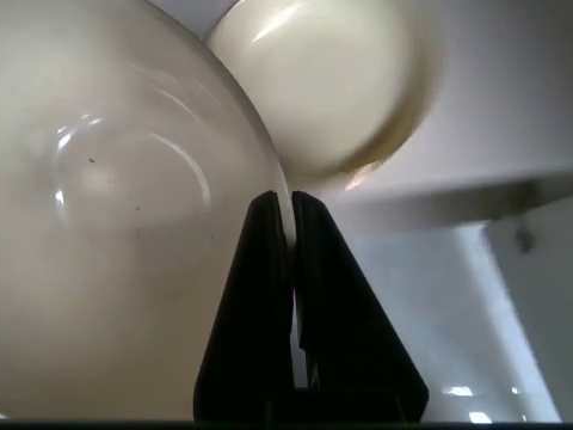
real distance pixel (570, 147) to pixel (332, 147):
12 cm.
the bowl at (81, 204) observed depth:
17 cm.
pixel (405, 124) → pixel (469, 351) length:
50 cm.
distance from camera to pixel (486, 178):
22 cm.
closest to lens, pixel (118, 255) or pixel (570, 147):
Pixel (118, 255).
lens-to-pixel (469, 351) distance:
61 cm.
